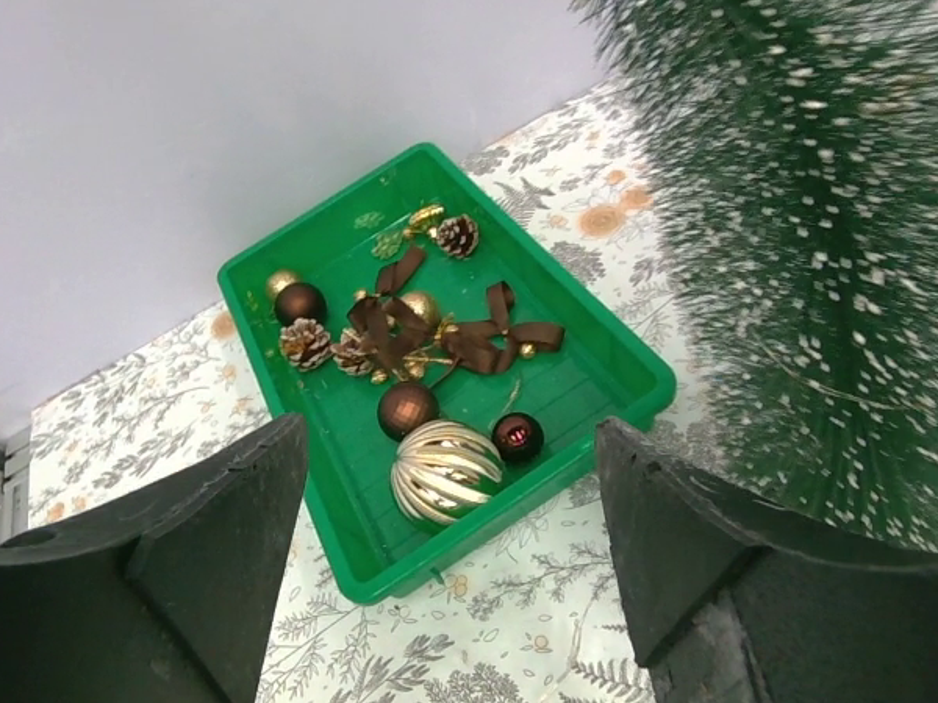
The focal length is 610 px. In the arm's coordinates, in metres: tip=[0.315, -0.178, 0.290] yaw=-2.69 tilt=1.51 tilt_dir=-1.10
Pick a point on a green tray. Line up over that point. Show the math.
Green tray: pixel (604, 374)
Spot straight below the gripper: (589, 654)
Offset right in the picture ≈ 0.036 m
Offset up in the picture ≈ 0.189 m
Picture right, in the arm's axes = (cos(yaw), sin(yaw)) = (cos(-2.69), sin(-2.69)) = (-0.900, -0.436)
Picture up, in the arm's axes = (-sin(yaw), cos(yaw)) = (0.436, -0.900)
Move = offset right * picture right + offset up * picture up = 0.036 * (-0.900, -0.436) + 0.189 * (0.436, -0.900) = (0.050, -0.186) m
Goal = tip + move = (0.315, -0.178) + (0.050, -0.186) = (0.365, -0.364) m
Length of the move = sqrt(0.050^2 + (-0.186)^2) = 0.193 m
Lined up before the move (within 0.02 m)? 0.193 >= 0.02, so no
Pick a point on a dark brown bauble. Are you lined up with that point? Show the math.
Dark brown bauble: pixel (410, 405)
Spot straight below the gripper: (589, 654)
Offset right in the picture ≈ -0.105 m
Offset up in the picture ≈ 0.166 m
Picture right, in the arm's axes = (cos(yaw), sin(yaw)) = (cos(-2.69), sin(-2.69)) = (-0.900, -0.436)
Picture up, in the arm's axes = (-sin(yaw), cos(yaw)) = (0.436, -0.900)
Move = offset right * picture right + offset up * picture up = -0.105 * (-0.900, -0.436) + 0.166 * (0.436, -0.900) = (0.167, -0.104) m
Goal = tip + move = (0.315, -0.178) + (0.167, -0.104) = (0.482, -0.282) m
Length of the move = sqrt(0.167^2 + (-0.104)^2) = 0.197 m
Lined up (within 0.02 m)? 0.197 >= 0.02, so no
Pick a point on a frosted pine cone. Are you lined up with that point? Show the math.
Frosted pine cone: pixel (305, 342)
Spot straight below the gripper: (589, 654)
Offset right in the picture ≈ -0.206 m
Offset up in the picture ≈ 0.248 m
Picture right, in the arm's axes = (cos(yaw), sin(yaw)) = (cos(-2.69), sin(-2.69)) = (-0.900, -0.436)
Picture up, in the arm's axes = (-sin(yaw), cos(yaw)) = (0.436, -0.900)
Move = offset right * picture right + offset up * picture up = -0.206 * (-0.900, -0.436) + 0.248 * (0.436, -0.900) = (0.294, -0.133) m
Goal = tip + move = (0.315, -0.178) + (0.294, -0.133) = (0.609, -0.311) m
Length of the move = sqrt(0.294^2 + (-0.133)^2) = 0.323 m
Lined up (within 0.02 m)? 0.323 >= 0.02, so no
